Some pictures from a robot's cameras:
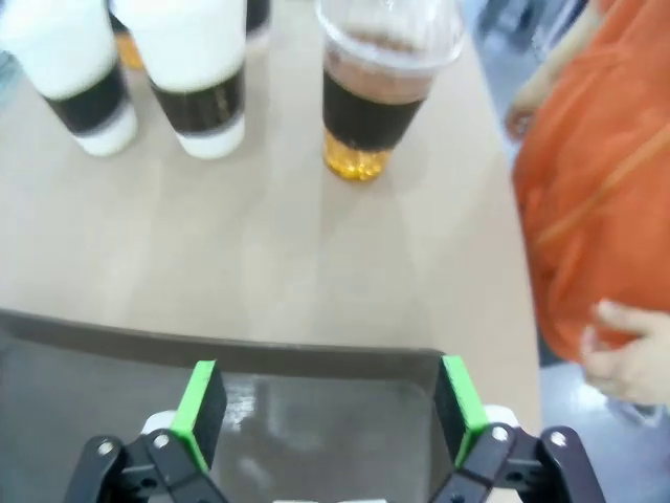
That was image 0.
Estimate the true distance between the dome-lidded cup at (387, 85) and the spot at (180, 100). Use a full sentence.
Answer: The Euclidean distance from the dome-lidded cup at (387, 85) to the spot at (180, 100) measures 14.4 cm.
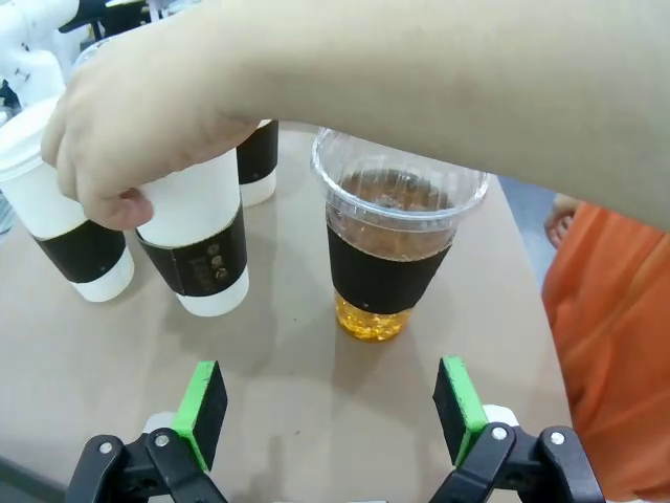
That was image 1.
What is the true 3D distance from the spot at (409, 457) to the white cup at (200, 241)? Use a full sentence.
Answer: The estimated distance from the white cup at (200, 241) to the spot at (409, 457) is 19.1 cm.
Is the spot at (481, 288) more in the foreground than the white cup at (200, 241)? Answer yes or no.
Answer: No.
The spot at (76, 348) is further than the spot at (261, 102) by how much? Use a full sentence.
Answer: With the spot at (261, 102) set to zero depth, the spot at (76, 348) sits at 15.6 cm.
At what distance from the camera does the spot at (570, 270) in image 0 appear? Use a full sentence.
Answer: Measured from the camera, the spot at (570, 270) in image 0 is 32.6 cm away.
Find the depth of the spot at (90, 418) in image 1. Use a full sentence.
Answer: The spot at (90, 418) in image 1 sits 22.3 cm from the camera.
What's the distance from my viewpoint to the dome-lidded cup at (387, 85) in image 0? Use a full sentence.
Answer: The distance between the camera and the dome-lidded cup at (387, 85) in image 0 comes out to 19.9 cm.
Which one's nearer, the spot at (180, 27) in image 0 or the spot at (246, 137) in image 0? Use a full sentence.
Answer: Depth-wise, of the spot at (180, 27) in image 0 and the spot at (246, 137) in image 0, the nearer is the spot at (180, 27) in image 0.
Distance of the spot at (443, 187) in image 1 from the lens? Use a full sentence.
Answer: The camera sees the spot at (443, 187) in image 1 at a depth of 16.2 cm.
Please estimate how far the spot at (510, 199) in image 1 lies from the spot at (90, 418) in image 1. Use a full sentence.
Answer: From the spot at (510, 199) in image 1 to the spot at (90, 418) in image 1 it is 192.7 cm.
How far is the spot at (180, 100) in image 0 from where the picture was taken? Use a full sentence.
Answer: The photo places the spot at (180, 100) in image 0 at a depth of 23.6 cm.
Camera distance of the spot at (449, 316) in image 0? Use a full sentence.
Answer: The spot at (449, 316) in image 0 has a depth from the camera of 28.5 cm.
